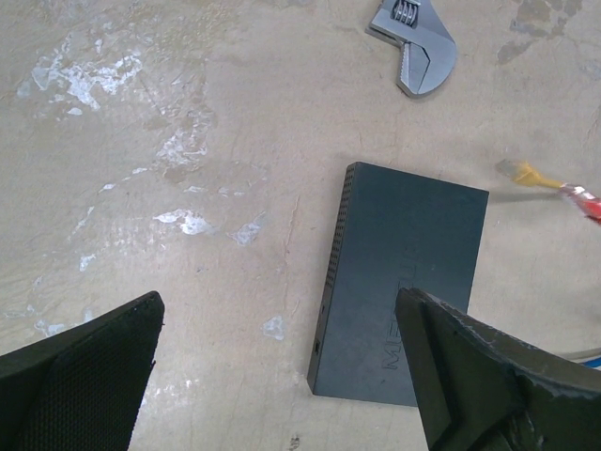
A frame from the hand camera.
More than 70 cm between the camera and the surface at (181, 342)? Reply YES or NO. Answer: NO
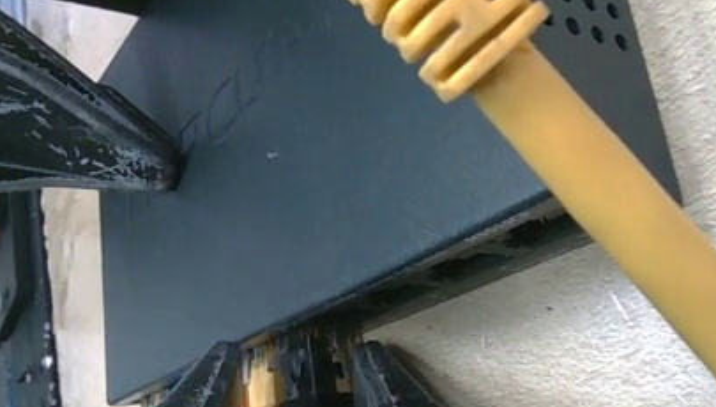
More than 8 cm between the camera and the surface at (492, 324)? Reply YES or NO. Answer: YES
